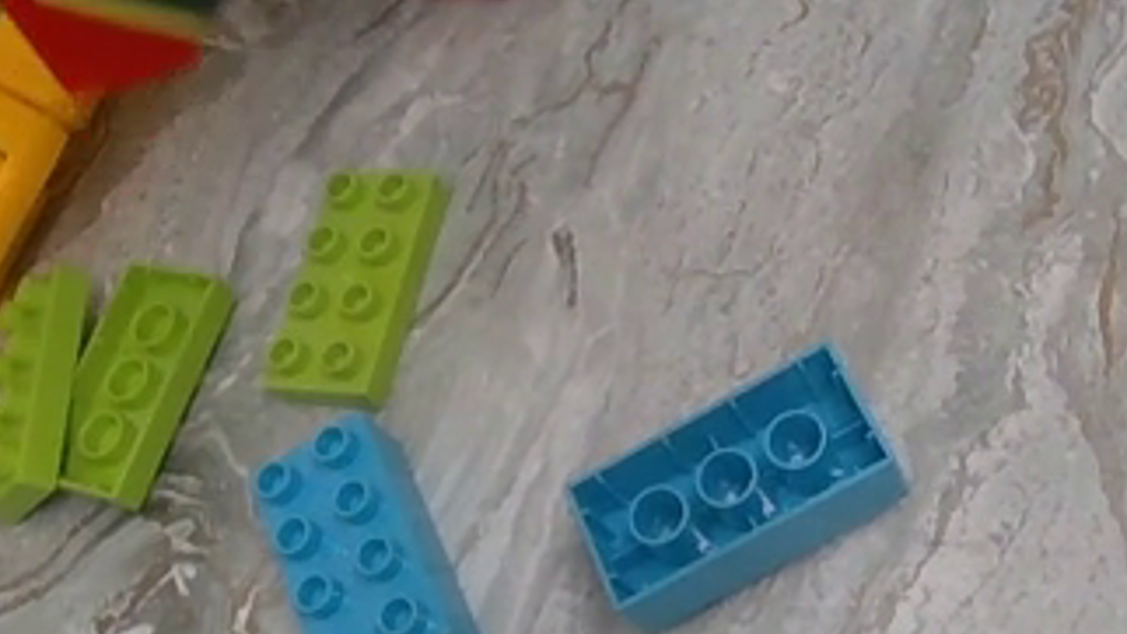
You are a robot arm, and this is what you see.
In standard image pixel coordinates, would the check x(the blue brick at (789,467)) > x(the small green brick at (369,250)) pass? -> yes
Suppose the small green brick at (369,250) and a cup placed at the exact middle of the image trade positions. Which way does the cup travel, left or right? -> left
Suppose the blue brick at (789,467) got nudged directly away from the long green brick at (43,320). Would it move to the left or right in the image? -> right
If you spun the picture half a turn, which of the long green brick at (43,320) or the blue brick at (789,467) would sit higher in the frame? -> the blue brick
